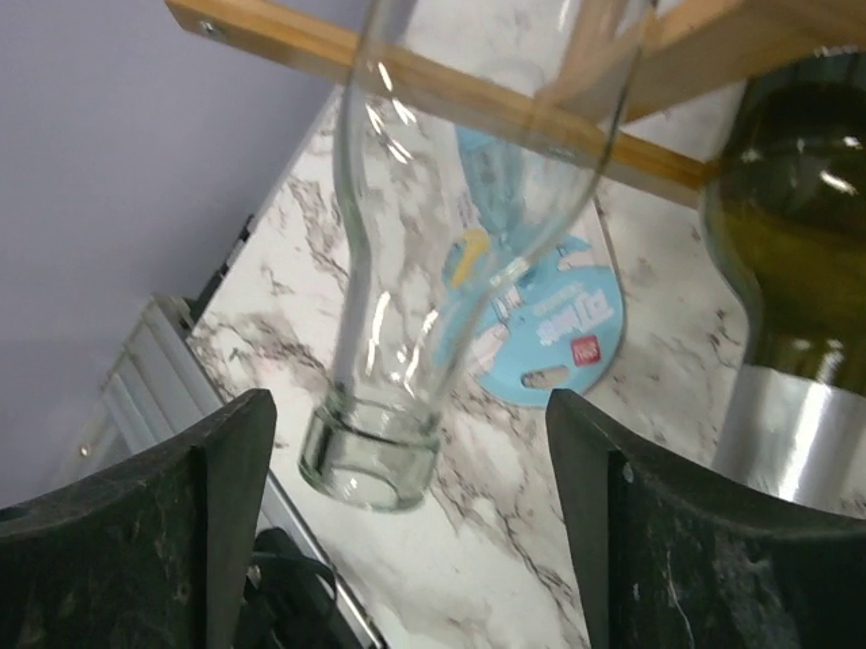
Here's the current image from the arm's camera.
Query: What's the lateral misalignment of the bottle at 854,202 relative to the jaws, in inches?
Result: 3.7 inches right
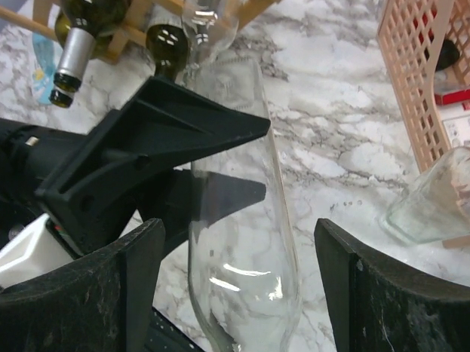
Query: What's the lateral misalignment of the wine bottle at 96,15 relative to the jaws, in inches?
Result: 7.0 inches left
